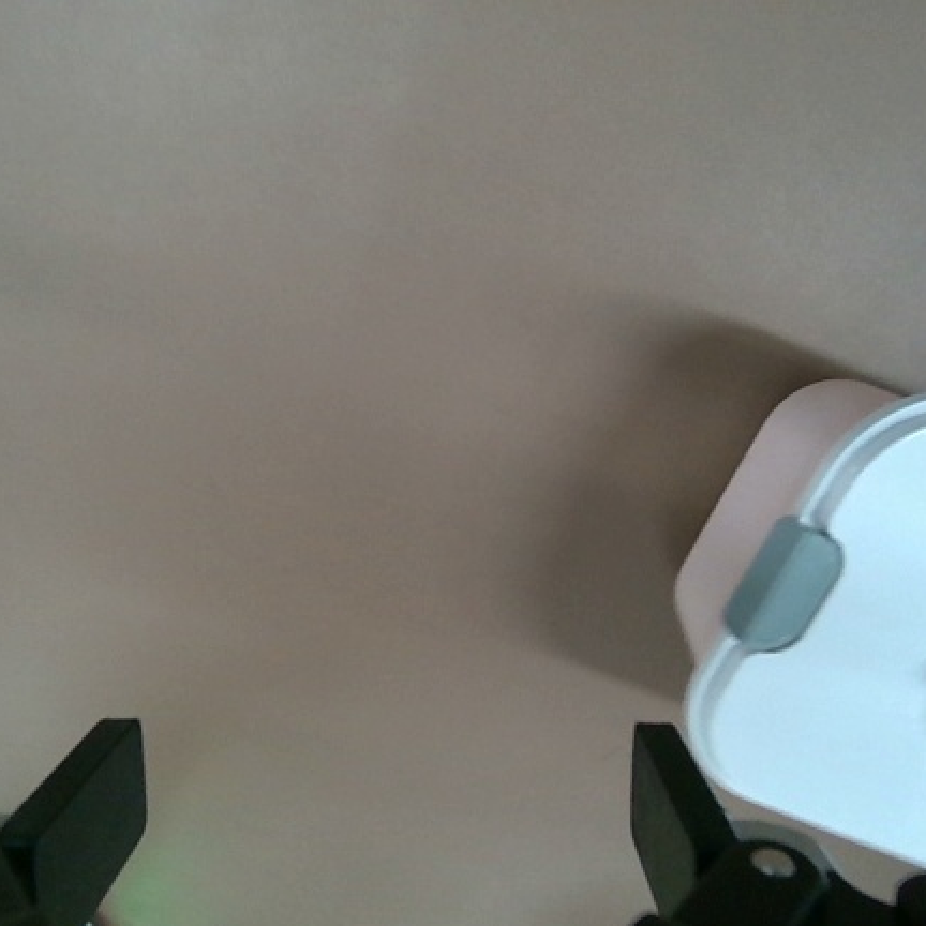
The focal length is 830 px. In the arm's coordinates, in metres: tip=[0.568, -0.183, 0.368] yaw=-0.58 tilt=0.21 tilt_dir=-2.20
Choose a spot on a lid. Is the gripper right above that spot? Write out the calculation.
Lid: pixel (912, 699)
Going straight down, the gripper lands at: (428, 378)
Gap right in the picture ≈ 0.245 m
Gap up in the picture ≈ -0.140 m
Picture right, in the arm's axes = (cos(yaw), sin(yaw)) = (cos(-0.58), sin(-0.58)) = (0.836, -0.548)
Picture up, in the arm's axes = (-sin(yaw), cos(yaw)) = (0.548, 0.836)
Move = gap right × picture right + gap up × picture up = 0.245 × (0.836, -0.548) + (-0.140) × (0.548, 0.836) = (0.128, -0.251) m
Target = tip + move = (0.568, -0.183) + (0.128, -0.251) = (0.696, -0.434) m
Distance to move = √(0.128² + (-0.251)²) = 0.282 m
Lined up (within 0.02 m)? 0.282 ≥ 0.02, so no
